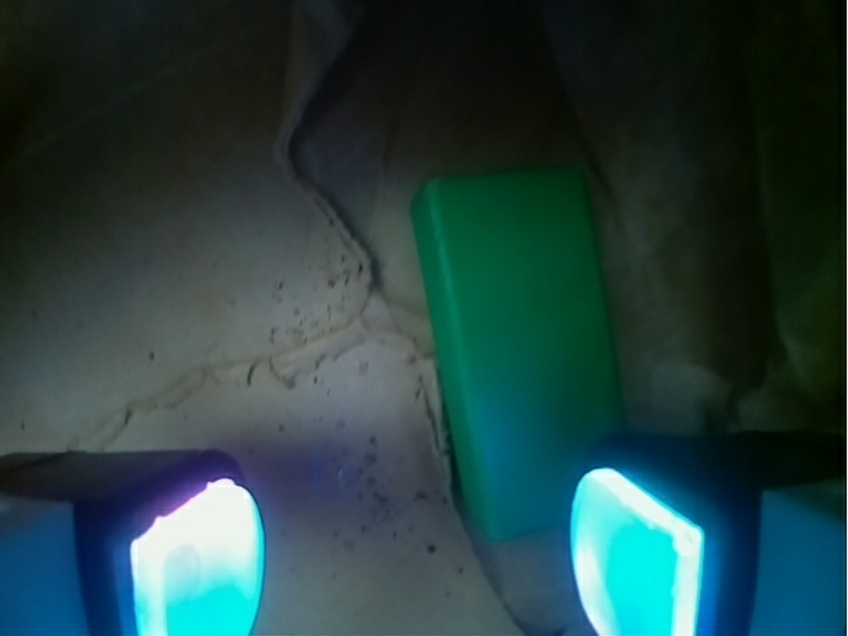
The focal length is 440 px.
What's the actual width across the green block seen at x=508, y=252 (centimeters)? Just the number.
3.1
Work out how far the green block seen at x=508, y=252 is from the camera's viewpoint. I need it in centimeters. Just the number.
7.5
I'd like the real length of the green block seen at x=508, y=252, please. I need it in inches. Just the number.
2.4
